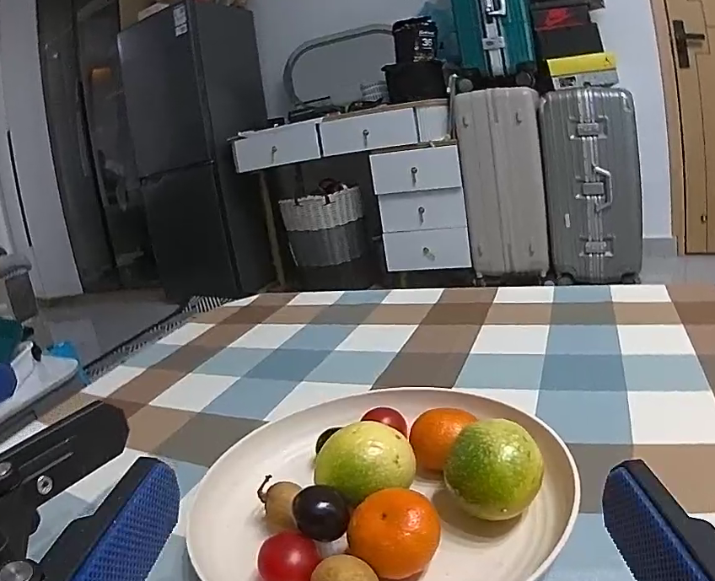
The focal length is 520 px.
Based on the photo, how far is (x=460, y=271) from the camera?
7.045 ft

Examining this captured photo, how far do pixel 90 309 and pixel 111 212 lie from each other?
64.3cm

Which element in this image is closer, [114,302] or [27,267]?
[27,267]

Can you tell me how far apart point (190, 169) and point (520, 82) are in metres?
1.600

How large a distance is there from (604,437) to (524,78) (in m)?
1.870

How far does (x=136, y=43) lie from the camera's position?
2.365 m

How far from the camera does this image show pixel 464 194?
2.010 m

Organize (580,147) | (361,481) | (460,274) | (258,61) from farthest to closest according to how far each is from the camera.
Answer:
(258,61) → (460,274) → (580,147) → (361,481)

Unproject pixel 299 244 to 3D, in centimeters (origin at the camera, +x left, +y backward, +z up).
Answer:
(26.4, -235.7, 21.2)

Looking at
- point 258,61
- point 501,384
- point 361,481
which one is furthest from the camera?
point 258,61

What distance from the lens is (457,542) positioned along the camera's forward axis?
22.7 cm

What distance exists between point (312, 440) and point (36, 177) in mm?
3821

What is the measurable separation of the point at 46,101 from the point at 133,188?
3.442ft

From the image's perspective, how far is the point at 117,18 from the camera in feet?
8.137

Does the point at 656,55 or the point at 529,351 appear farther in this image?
the point at 656,55

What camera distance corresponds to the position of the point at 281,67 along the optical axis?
2.719 meters

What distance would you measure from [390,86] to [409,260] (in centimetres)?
75.0

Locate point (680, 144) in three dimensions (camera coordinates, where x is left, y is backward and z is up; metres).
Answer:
(-1.561, -2.104, 0.741)

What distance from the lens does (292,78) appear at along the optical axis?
2.665 meters

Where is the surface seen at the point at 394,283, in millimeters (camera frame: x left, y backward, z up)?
(-165, -2334, 30)

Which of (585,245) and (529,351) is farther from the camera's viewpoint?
(585,245)

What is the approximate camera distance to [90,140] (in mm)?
2938

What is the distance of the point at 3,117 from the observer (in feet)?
10.324
